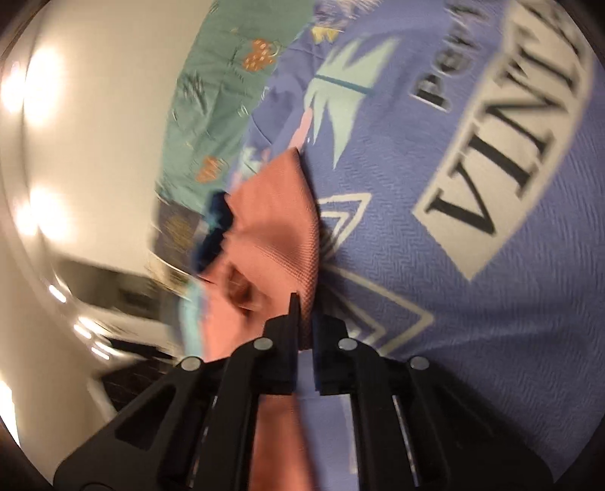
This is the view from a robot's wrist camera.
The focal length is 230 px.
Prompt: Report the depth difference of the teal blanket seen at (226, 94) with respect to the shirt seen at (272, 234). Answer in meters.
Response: 0.649m

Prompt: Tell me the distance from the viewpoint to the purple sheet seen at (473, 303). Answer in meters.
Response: 0.055m

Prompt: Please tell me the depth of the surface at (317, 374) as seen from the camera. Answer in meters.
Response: 0.068m

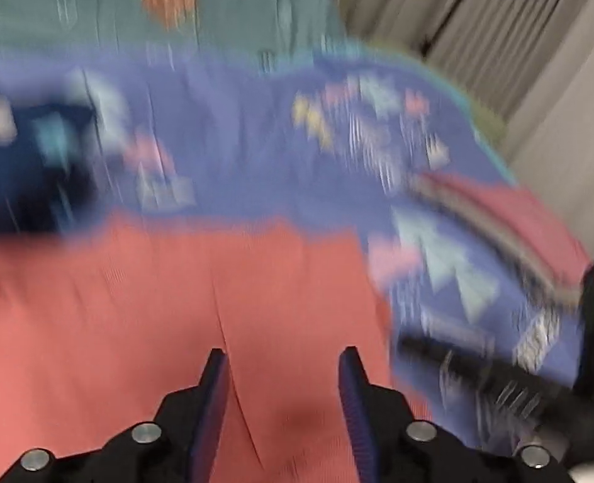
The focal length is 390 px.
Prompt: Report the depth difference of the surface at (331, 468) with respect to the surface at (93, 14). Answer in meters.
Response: -0.461m

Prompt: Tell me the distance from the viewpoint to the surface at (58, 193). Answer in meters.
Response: 0.272m

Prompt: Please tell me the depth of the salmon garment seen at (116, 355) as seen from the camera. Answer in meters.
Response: 0.199m

